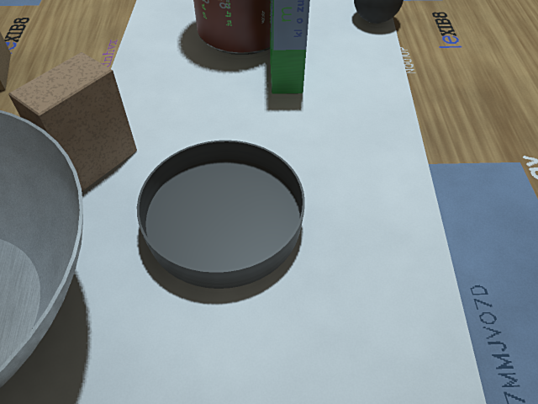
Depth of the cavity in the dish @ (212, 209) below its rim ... 1.4 cm
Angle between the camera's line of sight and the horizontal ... 52°
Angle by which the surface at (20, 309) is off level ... 0°
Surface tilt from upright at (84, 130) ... 0°
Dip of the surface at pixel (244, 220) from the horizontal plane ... 0°
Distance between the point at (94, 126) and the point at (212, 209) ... 8.0 cm
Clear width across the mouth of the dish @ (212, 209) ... 8.8 cm
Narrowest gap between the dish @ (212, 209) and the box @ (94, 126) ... 3.4 cm
